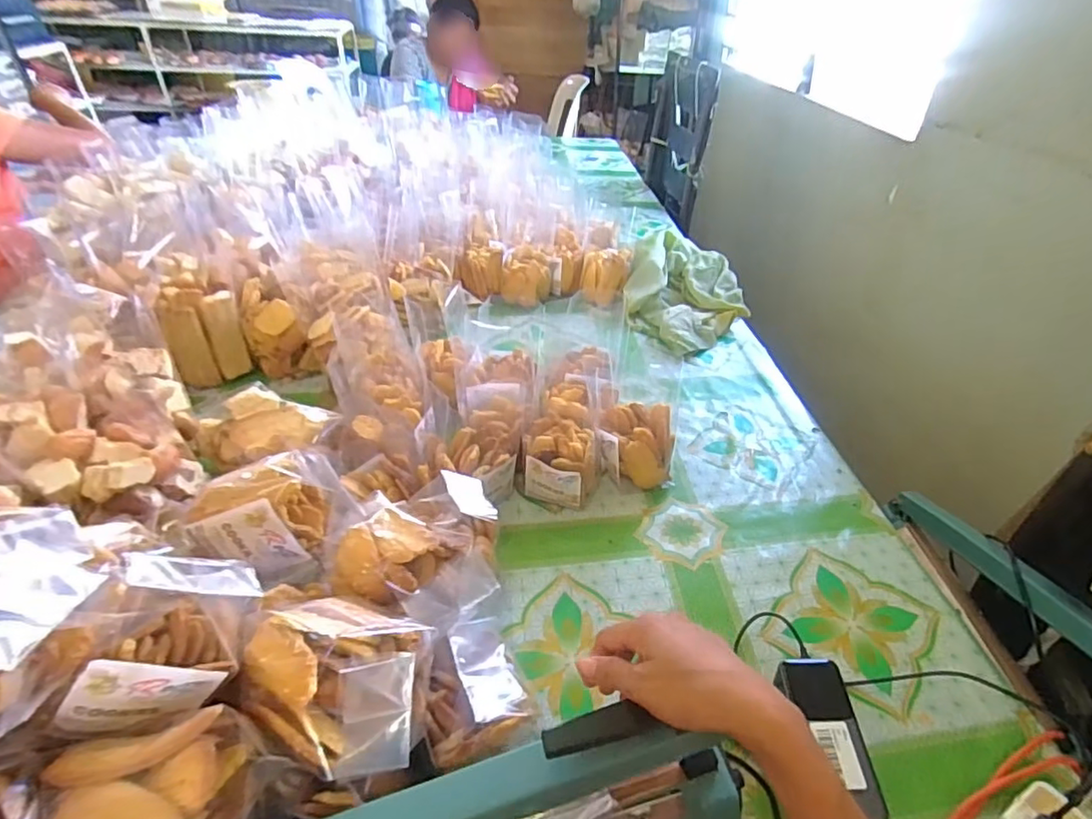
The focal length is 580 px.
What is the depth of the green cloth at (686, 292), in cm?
113.2
